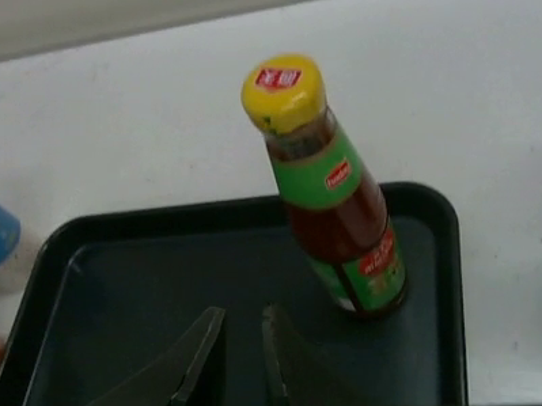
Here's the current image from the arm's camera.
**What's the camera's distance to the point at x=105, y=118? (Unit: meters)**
0.568

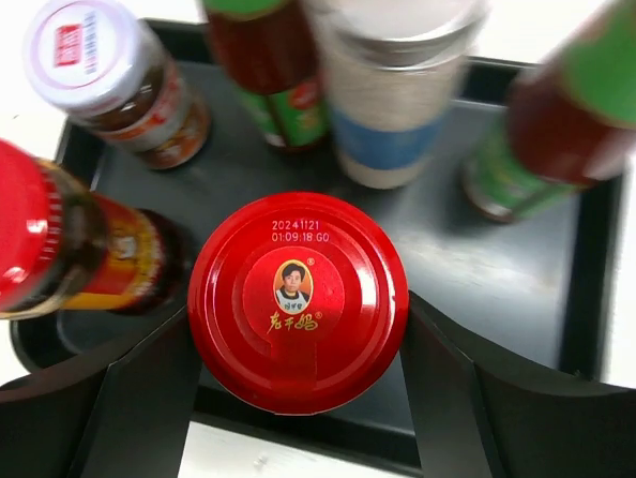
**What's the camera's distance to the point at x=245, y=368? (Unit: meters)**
0.109

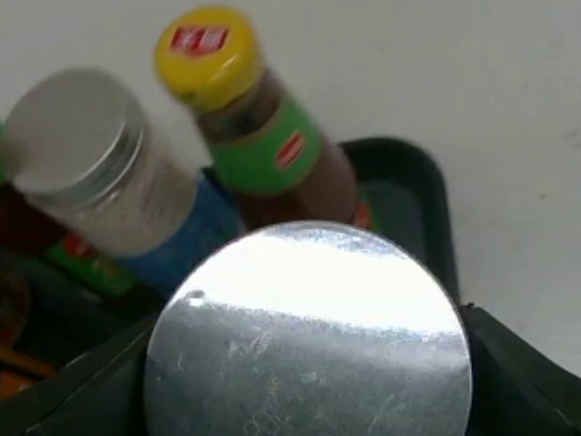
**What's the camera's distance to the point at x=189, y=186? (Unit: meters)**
0.313

